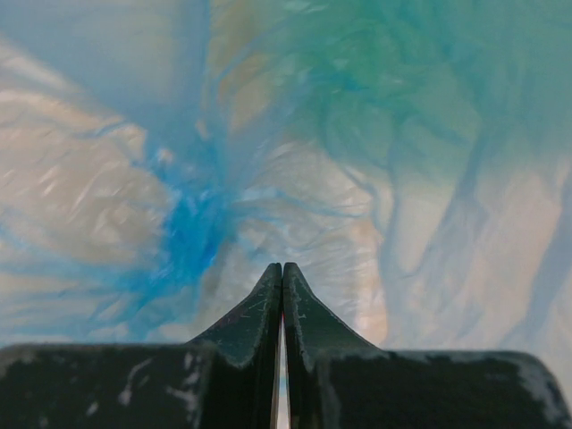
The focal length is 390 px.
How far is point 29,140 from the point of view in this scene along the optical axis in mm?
264

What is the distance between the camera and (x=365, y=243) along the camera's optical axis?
27.1 centimetres

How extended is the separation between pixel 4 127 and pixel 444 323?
1.088 ft

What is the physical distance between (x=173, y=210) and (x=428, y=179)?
0.183 m

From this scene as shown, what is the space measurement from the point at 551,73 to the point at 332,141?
190 millimetres

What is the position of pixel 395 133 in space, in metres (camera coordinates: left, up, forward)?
(-0.081, 0.060, 0.285)

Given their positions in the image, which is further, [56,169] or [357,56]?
[357,56]

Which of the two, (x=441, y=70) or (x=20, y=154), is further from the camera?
(x=441, y=70)

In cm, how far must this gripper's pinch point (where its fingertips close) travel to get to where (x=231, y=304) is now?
12.2

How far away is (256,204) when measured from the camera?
269mm

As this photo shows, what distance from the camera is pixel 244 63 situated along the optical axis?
0.929 ft

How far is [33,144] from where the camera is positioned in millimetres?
263

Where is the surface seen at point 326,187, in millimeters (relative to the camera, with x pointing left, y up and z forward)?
(-29, 19, 275)

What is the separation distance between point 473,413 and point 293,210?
24.2cm

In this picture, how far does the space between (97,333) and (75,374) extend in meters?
0.249

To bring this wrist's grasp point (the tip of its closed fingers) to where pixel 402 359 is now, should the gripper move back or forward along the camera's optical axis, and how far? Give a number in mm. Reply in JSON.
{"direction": "back", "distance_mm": 116}

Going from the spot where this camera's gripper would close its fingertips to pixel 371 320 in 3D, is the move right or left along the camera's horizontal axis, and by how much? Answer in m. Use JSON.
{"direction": "right", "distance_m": 0.060}

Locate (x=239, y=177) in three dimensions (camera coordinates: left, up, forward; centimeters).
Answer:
(3.3, 2.6, 27.1)

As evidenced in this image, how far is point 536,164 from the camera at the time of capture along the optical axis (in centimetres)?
29.0

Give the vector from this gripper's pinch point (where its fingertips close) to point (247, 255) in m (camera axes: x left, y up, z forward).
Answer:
(0.025, -0.006, 0.115)

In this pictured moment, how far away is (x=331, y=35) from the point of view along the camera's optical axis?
29.0 cm

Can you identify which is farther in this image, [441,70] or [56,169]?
[441,70]

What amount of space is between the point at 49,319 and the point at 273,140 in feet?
0.619

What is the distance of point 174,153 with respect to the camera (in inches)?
10.63

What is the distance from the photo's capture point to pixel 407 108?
11.35 inches
